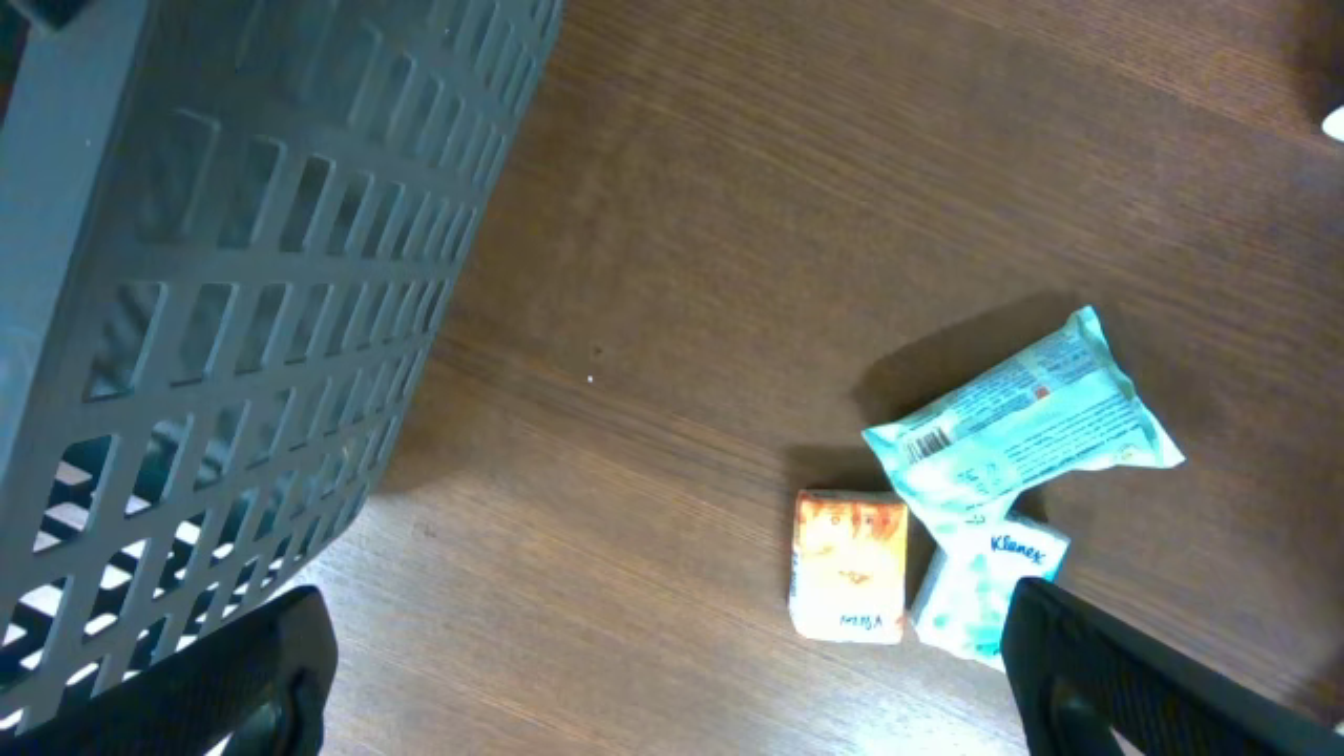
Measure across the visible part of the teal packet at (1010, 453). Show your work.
Actual size ~ 11.6 cm
Edges: (911, 509), (1133, 384)
Size in the image = sqrt((1133 - 911)**2 + (509 - 384)**2) = 255 px
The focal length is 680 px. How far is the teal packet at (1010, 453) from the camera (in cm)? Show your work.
Distance from the camera = focal length * actual size / size in the image = 680 * 11.6 / 255 = 30.9 cm
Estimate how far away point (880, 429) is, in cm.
34.2
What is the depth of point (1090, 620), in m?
0.079
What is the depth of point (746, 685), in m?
0.383
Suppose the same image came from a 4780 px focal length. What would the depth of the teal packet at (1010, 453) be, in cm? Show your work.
Distance from the camera = focal length * actual size / size in the image = 4780 * 11.6 / 255 = 217.4 cm
